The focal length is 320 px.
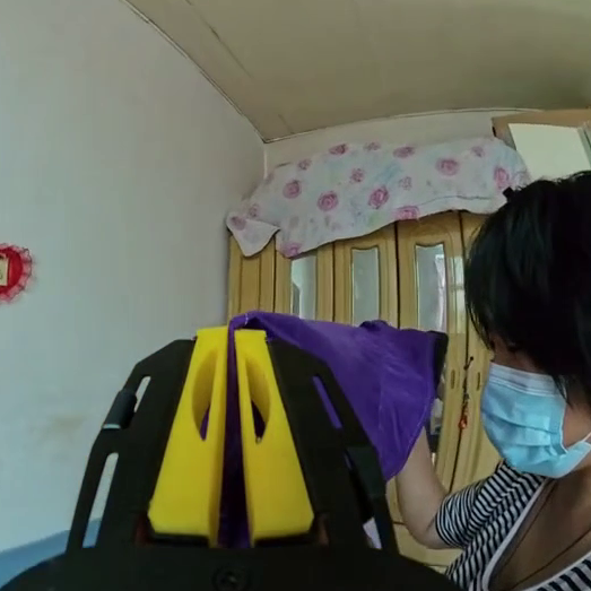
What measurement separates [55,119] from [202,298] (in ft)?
4.623

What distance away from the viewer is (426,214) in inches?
71.11

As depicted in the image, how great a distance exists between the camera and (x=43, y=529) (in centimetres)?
83.3

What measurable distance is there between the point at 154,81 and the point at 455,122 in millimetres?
2455

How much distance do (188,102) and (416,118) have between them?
1988mm

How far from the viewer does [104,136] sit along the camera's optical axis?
1346 mm

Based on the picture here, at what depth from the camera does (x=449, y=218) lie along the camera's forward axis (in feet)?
6.063

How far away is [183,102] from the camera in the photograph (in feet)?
6.400

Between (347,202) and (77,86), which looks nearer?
(77,86)

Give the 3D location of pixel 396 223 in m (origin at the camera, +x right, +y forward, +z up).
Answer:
(0.640, 1.968, 0.459)

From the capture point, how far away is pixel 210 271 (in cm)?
218.2

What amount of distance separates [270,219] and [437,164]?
1183 mm

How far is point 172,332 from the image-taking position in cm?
177.4

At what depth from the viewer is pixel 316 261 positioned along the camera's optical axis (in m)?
2.120

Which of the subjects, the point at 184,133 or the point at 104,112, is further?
the point at 184,133

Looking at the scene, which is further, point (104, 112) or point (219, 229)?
point (219, 229)

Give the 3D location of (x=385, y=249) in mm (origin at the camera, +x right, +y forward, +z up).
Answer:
(570, 1976, 294)

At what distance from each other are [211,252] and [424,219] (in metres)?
1.435

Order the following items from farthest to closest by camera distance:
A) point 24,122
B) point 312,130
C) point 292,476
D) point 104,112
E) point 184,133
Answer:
point 312,130 → point 184,133 → point 104,112 → point 24,122 → point 292,476

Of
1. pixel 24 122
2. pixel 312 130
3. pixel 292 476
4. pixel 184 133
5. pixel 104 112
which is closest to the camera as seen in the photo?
pixel 292 476

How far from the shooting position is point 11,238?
916mm

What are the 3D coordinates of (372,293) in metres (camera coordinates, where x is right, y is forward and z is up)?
(0.479, 1.970, 0.020)

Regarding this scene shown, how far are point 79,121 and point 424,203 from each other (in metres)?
1.913
